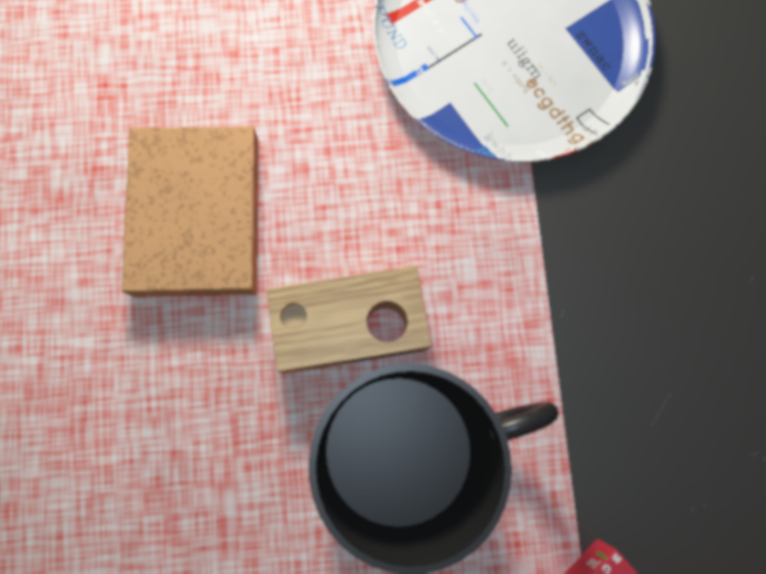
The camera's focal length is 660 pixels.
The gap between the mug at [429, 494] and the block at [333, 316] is 1.0 cm.
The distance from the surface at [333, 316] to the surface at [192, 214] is 10.3 cm.
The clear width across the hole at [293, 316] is 1.5 cm.
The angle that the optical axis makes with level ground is 80 deg.
